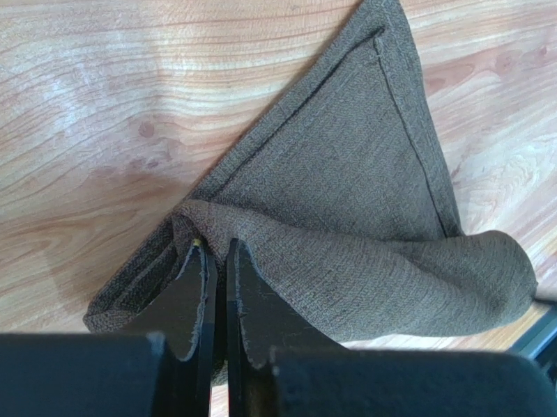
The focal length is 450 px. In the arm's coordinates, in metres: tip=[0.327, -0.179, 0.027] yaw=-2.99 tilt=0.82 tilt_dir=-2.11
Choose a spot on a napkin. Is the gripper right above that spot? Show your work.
Napkin: pixel (360, 169)
Where the gripper would land: (192, 233)
Gap right in the image: about 0.089 m
Gap up in the image: about 0.013 m
Image right, in the arm's axes = (cos(yaw), sin(yaw)) = (cos(-2.99), sin(-2.99)) = (-0.989, -0.151)
Image up, in the arm's axes = (-sin(yaw), cos(yaw)) = (0.151, -0.989)
Move = gap right * image right + gap up * image up = 0.089 * (-0.989, -0.151) + 0.013 * (0.151, -0.989) = (-0.086, -0.026) m
Target = tip + move = (0.327, -0.179) + (-0.086, -0.026) = (0.241, -0.205) m
Length of the move = sqrt((-0.086)^2 + (-0.026)^2) = 0.090 m
Lined up (within 0.02 m)? 0.090 >= 0.02, so no
